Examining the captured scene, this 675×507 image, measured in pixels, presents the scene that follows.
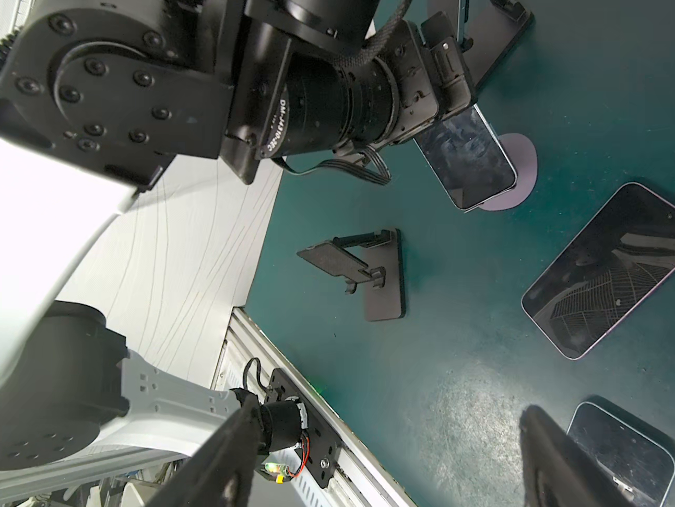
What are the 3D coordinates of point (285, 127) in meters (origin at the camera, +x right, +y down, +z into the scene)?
(-0.023, -0.057, 0.171)

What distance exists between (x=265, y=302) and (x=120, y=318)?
0.262 m

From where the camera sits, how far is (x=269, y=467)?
605 millimetres

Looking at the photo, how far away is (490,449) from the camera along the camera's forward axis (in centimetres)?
35.1

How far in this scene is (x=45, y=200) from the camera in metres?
0.165

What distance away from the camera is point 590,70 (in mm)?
308

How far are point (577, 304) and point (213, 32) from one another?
0.332 metres

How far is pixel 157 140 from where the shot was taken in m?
0.153

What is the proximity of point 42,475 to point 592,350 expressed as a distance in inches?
30.47

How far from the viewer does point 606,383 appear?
0.278 metres

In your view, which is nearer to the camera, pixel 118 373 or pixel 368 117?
pixel 368 117

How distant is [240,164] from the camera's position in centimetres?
17.5

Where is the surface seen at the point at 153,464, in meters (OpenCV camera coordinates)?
(-0.350, 0.382, 0.779)

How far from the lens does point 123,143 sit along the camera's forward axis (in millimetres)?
151

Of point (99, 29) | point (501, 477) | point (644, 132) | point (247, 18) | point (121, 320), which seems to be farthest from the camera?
point (121, 320)

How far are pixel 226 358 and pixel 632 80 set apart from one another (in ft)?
2.730

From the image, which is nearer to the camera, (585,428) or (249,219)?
(585,428)

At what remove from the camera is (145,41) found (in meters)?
0.132

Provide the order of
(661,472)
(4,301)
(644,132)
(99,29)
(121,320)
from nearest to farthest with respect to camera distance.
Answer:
(99,29), (4,301), (661,472), (644,132), (121,320)

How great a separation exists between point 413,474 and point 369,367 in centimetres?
12.8

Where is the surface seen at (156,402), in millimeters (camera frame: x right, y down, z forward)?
(-157, 123, 353)

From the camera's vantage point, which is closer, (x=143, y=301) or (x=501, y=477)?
(x=501, y=477)

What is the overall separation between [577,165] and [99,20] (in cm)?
36.5
